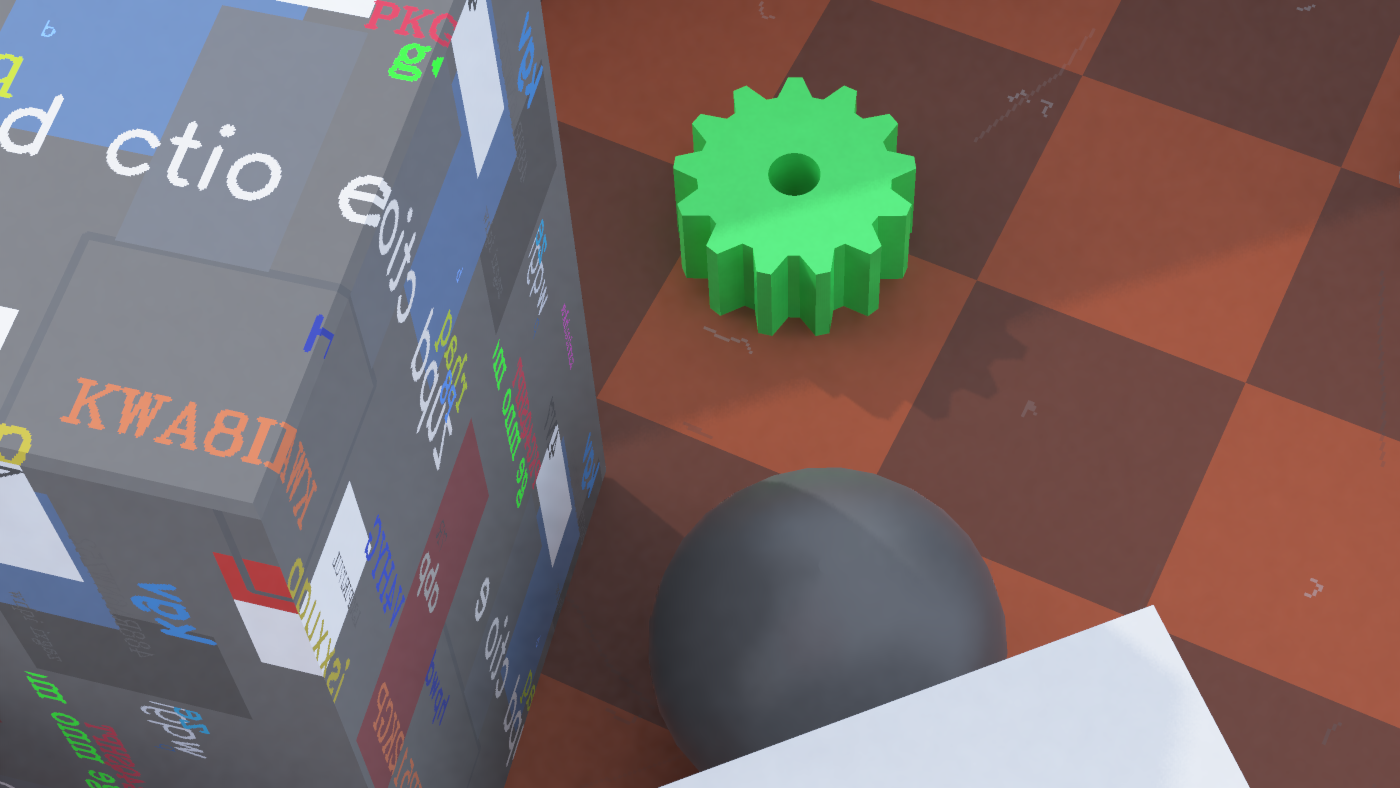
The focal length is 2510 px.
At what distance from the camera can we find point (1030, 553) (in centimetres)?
30.7

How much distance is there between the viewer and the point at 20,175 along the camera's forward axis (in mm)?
203

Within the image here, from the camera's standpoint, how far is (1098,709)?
0.768ft

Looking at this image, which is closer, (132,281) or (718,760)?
(132,281)

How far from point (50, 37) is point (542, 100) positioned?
0.169 feet

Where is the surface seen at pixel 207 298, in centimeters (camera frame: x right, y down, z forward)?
(-3.8, -0.7, 19.6)

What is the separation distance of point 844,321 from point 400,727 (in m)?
0.105

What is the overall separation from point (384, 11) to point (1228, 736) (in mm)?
141

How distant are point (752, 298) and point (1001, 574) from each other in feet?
0.161

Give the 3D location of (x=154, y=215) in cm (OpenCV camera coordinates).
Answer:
(-4.4, -1.4, 20.1)

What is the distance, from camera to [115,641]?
21.7 centimetres

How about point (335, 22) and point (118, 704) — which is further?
point (118, 704)

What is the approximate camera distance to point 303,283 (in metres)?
0.197

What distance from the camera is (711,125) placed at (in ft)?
1.062

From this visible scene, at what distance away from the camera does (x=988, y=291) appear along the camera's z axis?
327 millimetres

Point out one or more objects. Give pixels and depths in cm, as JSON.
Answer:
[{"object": "gear", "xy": [794, 206], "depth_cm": 31.7}]

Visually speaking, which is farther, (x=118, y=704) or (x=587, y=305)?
(x=587, y=305)

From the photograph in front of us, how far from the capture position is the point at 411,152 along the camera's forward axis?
0.673ft
